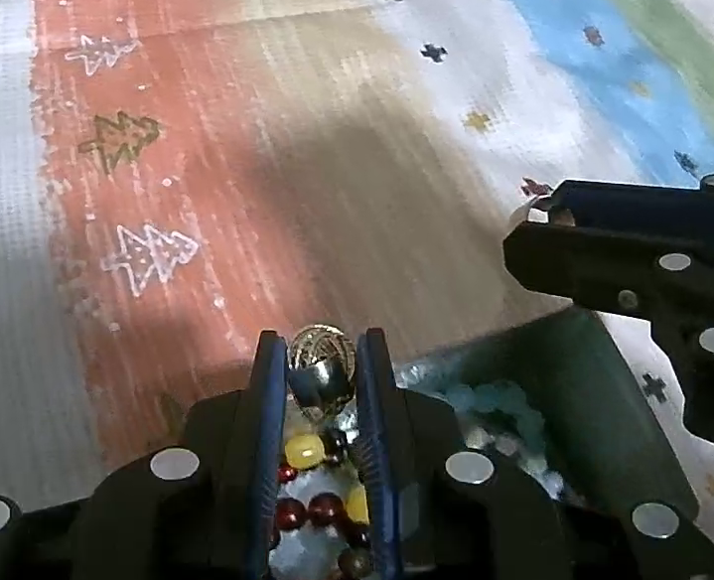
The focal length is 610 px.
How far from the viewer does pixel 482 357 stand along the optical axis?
205 millimetres

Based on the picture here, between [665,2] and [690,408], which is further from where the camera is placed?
[665,2]

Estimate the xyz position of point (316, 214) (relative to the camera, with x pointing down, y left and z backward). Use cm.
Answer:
(-3.5, 1.9, -27.8)

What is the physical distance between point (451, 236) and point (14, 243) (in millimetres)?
201

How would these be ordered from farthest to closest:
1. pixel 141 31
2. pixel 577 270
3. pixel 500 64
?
pixel 500 64 > pixel 141 31 > pixel 577 270

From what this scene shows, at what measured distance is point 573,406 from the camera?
21.8cm

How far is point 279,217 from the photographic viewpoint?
27.2 cm

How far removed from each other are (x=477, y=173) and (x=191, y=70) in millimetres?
162

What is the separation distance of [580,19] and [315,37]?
0.207 metres

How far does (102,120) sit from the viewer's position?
278 millimetres

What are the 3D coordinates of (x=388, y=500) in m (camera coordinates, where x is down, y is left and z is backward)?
(0.028, -0.004, -0.078)

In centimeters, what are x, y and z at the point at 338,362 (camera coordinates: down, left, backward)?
(1.5, 0.4, -12.2)

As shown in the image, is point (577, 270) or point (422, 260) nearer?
point (577, 270)

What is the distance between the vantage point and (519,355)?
0.220 metres

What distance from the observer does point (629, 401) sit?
0.192 meters

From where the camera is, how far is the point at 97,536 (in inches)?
2.57

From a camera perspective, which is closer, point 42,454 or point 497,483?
point 497,483

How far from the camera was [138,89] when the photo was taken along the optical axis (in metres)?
0.290

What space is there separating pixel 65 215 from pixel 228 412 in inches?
7.77

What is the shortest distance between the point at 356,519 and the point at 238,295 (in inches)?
4.12

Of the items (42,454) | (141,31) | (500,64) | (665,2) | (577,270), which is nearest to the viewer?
(577,270)

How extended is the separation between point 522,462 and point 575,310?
0.224 feet

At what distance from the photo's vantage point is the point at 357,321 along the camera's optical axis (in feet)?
0.841
